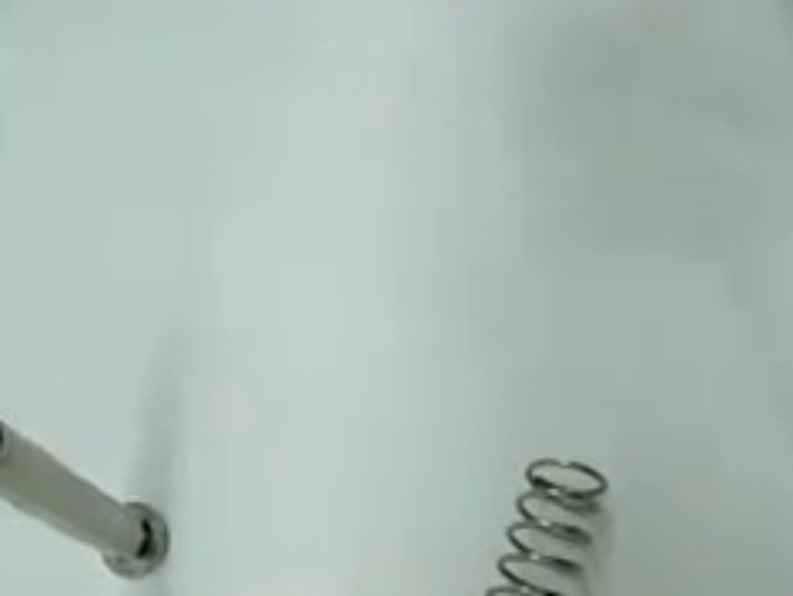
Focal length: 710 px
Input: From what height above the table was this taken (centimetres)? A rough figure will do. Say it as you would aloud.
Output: Fourteen centimetres.
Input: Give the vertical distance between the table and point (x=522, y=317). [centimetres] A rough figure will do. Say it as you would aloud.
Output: Zero centimetres.
